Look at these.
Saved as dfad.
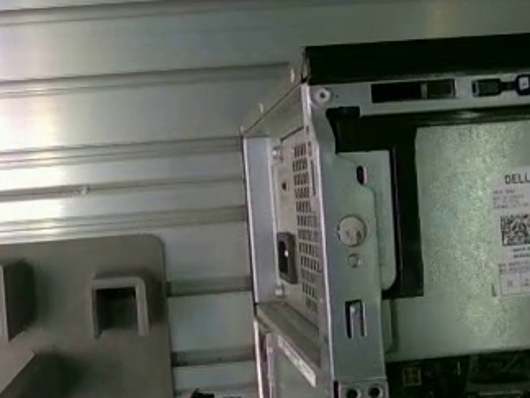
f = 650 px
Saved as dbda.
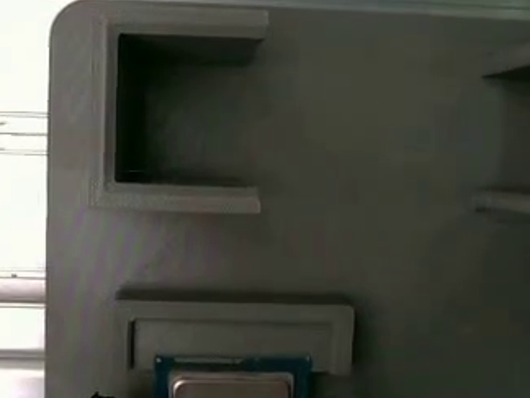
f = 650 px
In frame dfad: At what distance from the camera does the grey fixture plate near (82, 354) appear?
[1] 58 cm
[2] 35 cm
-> 2
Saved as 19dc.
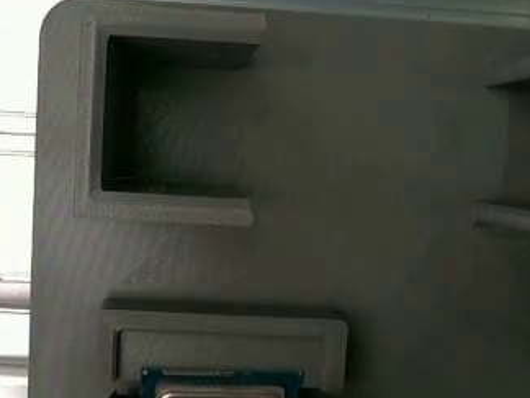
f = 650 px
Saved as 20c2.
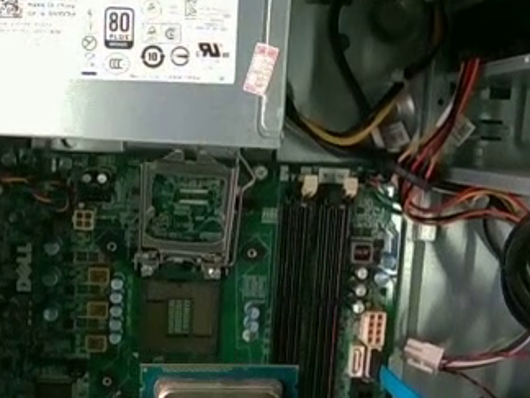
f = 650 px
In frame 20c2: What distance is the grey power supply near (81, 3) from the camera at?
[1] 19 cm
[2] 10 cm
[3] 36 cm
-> 1
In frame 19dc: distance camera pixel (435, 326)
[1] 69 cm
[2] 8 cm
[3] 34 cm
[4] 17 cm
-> 4
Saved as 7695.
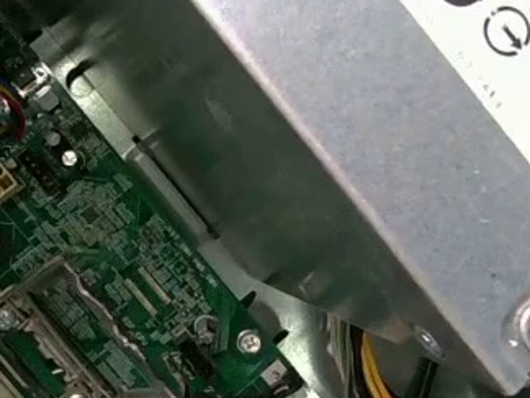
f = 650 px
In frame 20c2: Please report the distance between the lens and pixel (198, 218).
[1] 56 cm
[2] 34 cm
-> 2
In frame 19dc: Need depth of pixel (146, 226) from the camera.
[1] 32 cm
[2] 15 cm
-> 2
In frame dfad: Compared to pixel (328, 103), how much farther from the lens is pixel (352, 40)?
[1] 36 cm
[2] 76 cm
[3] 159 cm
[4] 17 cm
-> 4
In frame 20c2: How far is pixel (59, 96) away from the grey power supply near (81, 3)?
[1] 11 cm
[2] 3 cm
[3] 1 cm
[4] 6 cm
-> 2
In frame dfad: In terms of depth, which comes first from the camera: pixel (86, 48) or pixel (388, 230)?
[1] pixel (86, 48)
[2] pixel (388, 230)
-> 2
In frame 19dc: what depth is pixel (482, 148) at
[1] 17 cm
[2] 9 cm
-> 1
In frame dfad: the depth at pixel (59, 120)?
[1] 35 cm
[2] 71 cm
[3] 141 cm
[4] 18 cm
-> 1
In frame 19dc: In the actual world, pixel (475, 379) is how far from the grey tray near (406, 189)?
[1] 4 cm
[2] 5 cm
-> 2
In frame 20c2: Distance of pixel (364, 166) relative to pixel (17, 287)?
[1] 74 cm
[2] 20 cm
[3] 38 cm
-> 2
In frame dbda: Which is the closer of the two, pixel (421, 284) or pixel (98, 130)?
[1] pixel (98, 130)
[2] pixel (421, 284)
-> 1
